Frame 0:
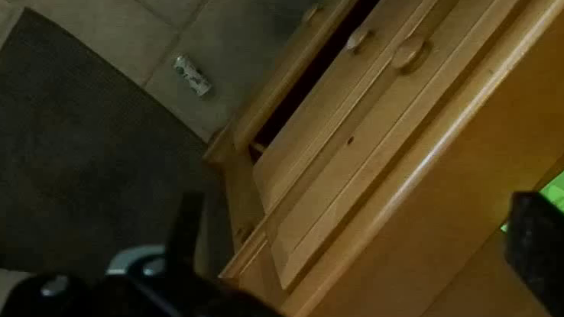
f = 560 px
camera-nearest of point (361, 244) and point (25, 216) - Point (361, 244).
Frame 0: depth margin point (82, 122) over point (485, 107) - 0.837 m.
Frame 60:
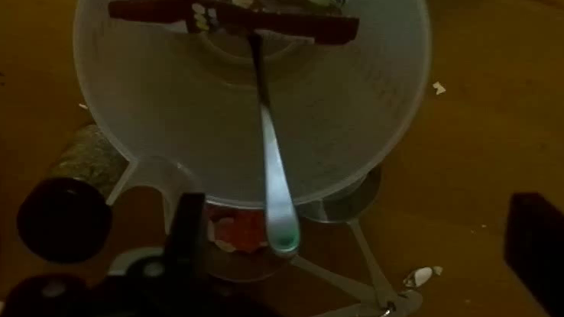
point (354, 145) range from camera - 0.250 m.
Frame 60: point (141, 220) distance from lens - 0.386 m.
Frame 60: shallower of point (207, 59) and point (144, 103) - Point (144, 103).
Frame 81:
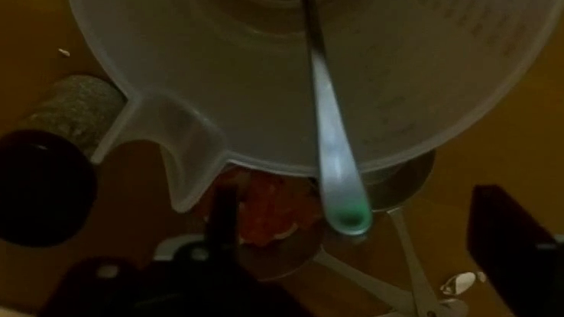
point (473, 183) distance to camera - 0.323 m.
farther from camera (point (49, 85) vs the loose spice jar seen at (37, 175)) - Point (49, 85).
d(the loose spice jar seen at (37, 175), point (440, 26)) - 0.157 m.
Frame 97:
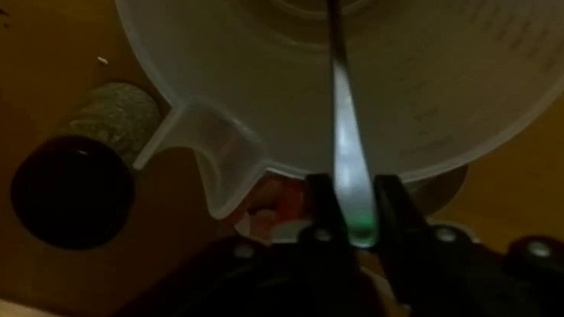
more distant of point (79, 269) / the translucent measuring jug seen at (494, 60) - Point (79, 269).
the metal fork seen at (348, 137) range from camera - 0.177 m.
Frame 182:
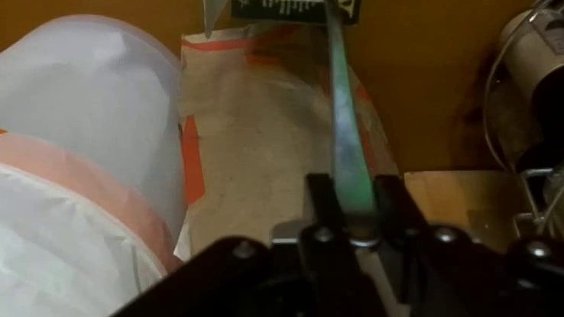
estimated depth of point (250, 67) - 0.331 m.
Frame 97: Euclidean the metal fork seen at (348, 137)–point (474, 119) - 0.043 m.
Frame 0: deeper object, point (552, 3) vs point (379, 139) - Point (379, 139).
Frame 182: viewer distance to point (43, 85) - 0.312 m.
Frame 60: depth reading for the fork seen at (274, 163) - 0.244 m.
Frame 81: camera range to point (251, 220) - 0.309 m.
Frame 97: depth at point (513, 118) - 0.173 m.
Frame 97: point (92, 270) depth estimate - 0.336 m.
